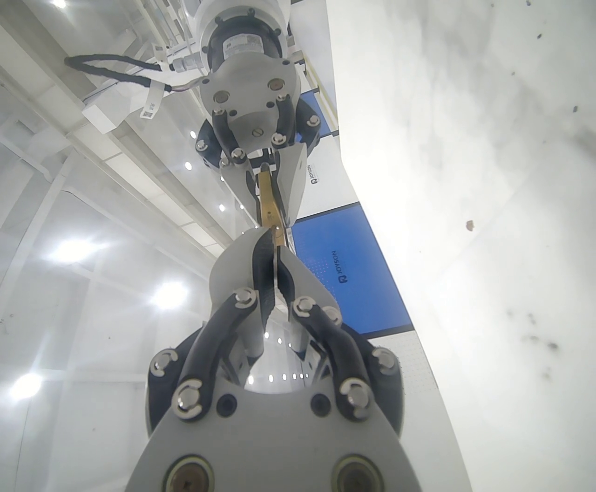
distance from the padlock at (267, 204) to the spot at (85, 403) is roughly 4.4 m
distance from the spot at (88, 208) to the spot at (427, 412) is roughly 4.8 m
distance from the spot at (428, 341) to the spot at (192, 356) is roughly 0.5 m
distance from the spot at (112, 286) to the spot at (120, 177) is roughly 1.8 m
